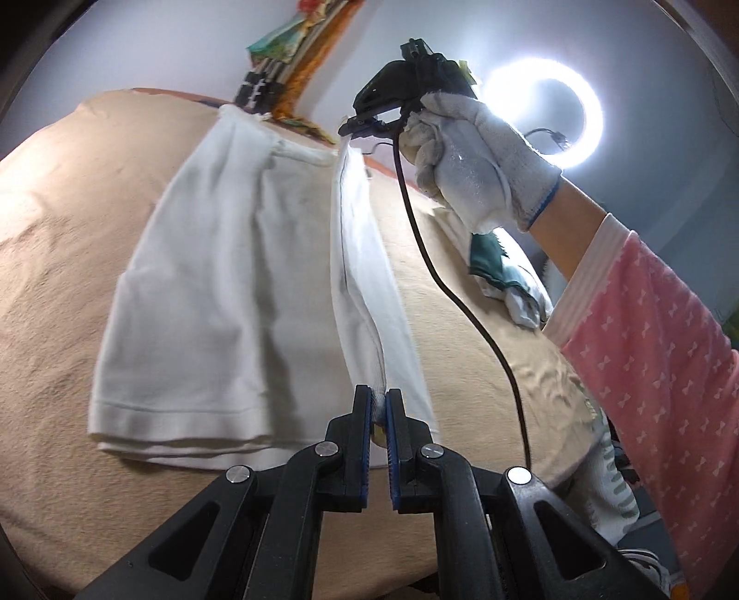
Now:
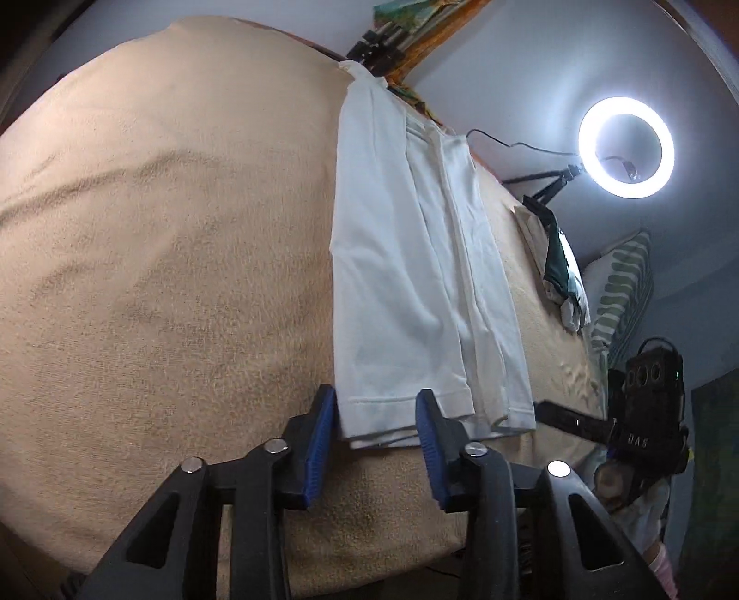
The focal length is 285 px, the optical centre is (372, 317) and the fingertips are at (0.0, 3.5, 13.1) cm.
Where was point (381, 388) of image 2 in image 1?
[134, 395]
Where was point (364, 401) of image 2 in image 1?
[102, 402]
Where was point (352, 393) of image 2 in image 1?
[96, 394]
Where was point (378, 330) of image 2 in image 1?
[149, 341]
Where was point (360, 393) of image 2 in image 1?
[100, 395]
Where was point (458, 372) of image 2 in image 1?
[252, 383]
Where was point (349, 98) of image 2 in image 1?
[206, 138]
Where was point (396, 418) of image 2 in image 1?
[151, 430]
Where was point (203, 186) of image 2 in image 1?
[51, 242]
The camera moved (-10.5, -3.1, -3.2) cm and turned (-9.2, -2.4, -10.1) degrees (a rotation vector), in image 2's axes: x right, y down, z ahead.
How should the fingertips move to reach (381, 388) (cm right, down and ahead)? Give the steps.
In image 1: (134, 395)
Lens distortion: too large to triangulate
Depth by eye ~ 13.0 cm
Right of the camera = (x - centre x) * depth / focal length = (381 - 372) * 13.0 / 285 = 0.4 cm
Down from the camera = (y - centre y) * depth / focal length = (388 - 317) * 13.0 / 285 = 3.2 cm
Offset = (right, down, depth) - fingertips = (0.4, 3.2, 13.0) - (0.0, 3.5, 13.1) = (0.4, -0.3, -0.1) cm
Would the fingertips close on that exact spot? yes
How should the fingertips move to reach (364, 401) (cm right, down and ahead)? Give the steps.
In image 1: (102, 402)
Lens distortion: too large to triangulate
Depth by eye ~ 12.0 cm
Right of the camera = (x - centre x) * depth / focal length = (364 - 372) * 12.0 / 285 = -0.3 cm
Down from the camera = (y - centre y) * depth / focal length = (401 - 317) * 12.0 / 285 = 3.5 cm
Offset = (right, down, depth) - fingertips = (-0.3, 3.5, 12.0) - (0.0, 3.5, 13.1) = (-0.3, 0.0, -1.1) cm
Would the fingertips close on that exact spot? yes
